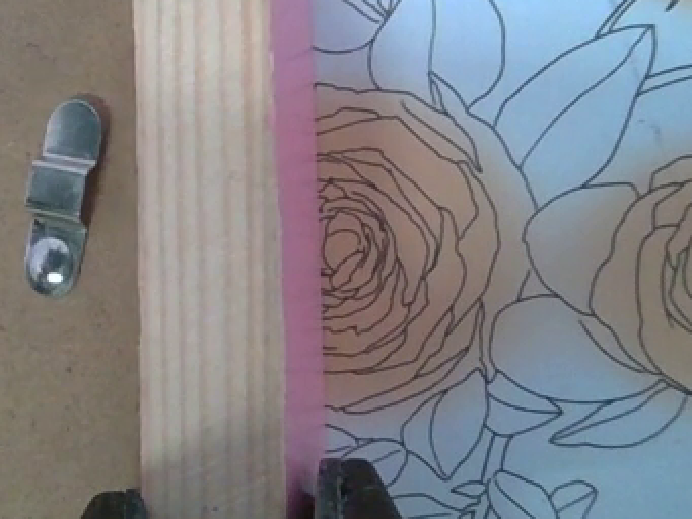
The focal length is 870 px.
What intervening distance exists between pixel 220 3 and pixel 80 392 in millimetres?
49

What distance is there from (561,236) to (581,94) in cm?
1.6

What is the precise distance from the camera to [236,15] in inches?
3.44

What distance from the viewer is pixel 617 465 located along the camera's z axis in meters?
0.099

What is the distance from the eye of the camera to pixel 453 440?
0.336ft

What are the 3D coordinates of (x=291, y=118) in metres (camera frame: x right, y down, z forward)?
(-0.006, -0.015, 0.094)

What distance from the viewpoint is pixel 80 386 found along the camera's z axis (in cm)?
10.3

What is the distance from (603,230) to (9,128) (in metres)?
0.070

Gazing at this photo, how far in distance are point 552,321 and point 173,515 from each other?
4.6 centimetres

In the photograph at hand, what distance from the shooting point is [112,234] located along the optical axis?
4.00 inches

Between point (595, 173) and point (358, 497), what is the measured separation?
43 millimetres

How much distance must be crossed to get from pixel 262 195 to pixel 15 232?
37 mm

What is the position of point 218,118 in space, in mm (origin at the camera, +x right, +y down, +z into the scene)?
(-13, -14, 87)

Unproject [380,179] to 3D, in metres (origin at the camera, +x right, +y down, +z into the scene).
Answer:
(0.004, -0.010, 0.105)

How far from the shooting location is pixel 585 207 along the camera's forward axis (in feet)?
0.332

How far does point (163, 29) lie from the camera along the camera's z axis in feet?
0.286

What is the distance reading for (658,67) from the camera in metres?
0.100

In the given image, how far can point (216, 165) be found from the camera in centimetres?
8.7
